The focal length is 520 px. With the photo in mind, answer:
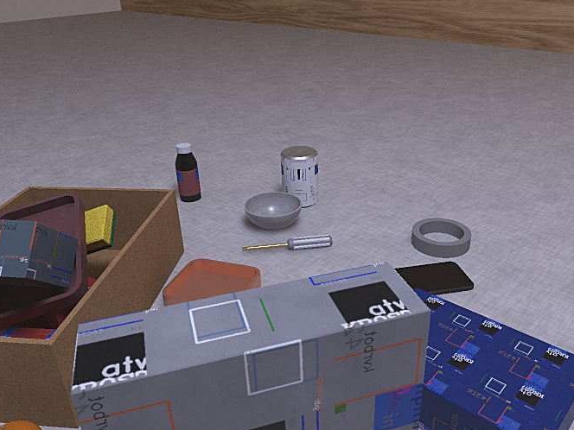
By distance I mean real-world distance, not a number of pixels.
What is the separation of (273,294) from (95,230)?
0.517m

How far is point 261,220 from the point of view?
93.6 cm

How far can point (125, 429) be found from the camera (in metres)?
0.264

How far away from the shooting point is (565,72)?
80.53 inches

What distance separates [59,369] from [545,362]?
513 mm

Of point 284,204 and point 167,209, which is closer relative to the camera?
point 167,209

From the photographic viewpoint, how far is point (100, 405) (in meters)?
0.253

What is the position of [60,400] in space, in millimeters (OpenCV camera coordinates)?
(-243, 199, 560)

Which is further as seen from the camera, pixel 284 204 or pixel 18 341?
pixel 284 204

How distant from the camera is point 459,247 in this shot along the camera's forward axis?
2.799 ft

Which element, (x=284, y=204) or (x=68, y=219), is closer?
(x=68, y=219)

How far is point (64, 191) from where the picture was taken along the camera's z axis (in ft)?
2.889

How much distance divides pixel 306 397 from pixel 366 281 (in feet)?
0.255

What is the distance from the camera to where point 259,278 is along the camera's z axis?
2.618 feet

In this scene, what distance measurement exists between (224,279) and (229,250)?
0.093 m

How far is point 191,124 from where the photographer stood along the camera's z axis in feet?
5.234

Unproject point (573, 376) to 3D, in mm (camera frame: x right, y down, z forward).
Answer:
(298, 168, 531)

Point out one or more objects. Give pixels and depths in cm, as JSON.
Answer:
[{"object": "screwdriver", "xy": [299, 243], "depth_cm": 88.9}, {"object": "tray", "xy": [209, 281], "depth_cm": 82.2}, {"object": "bottle", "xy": [187, 173], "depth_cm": 106.5}]
